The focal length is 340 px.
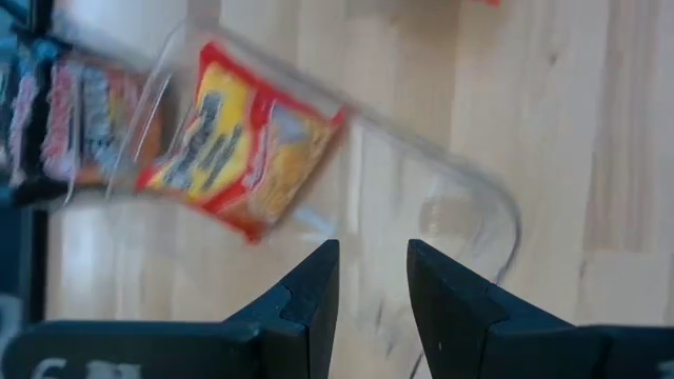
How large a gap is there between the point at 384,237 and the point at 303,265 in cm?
20.7

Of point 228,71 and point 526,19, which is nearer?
point 526,19

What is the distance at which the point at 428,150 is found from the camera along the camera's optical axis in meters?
0.270

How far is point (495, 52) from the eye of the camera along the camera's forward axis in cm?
24.9

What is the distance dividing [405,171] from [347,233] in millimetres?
74

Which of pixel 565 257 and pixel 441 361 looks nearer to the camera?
pixel 441 361

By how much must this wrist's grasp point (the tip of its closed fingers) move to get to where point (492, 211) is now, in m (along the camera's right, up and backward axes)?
(0.103, 0.006, -0.144)

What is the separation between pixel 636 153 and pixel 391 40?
0.190m

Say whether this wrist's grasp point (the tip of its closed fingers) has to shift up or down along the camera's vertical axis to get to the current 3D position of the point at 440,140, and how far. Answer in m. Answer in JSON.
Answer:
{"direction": "up", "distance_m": 0.060}

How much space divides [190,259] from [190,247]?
1.3 cm

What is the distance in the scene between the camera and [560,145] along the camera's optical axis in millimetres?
235

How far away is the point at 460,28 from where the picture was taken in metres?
0.258

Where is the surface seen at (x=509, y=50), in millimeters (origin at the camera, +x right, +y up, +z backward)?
(123, 104, -246)

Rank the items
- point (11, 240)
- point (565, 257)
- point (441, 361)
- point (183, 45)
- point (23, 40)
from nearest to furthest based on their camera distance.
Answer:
1. point (441, 361)
2. point (565, 257)
3. point (23, 40)
4. point (183, 45)
5. point (11, 240)

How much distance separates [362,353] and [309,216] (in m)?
0.128

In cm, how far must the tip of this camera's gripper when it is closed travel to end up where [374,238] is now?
18.1

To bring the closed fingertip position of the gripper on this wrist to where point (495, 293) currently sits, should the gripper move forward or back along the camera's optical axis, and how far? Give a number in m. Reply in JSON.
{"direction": "back", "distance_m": 0.040}

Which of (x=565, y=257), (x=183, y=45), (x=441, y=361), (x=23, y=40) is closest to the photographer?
(x=441, y=361)

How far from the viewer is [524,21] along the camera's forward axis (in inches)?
9.51

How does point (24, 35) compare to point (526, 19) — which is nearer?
point (526, 19)

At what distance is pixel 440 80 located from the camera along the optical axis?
26.5cm

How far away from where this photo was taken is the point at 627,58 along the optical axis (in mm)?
220

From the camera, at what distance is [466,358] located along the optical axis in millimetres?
66

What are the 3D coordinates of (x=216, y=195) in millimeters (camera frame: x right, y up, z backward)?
(-111, -2, -306)

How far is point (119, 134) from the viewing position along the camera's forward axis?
1.072ft

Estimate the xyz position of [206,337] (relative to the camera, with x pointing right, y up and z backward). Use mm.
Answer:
(-14, -15, -35)
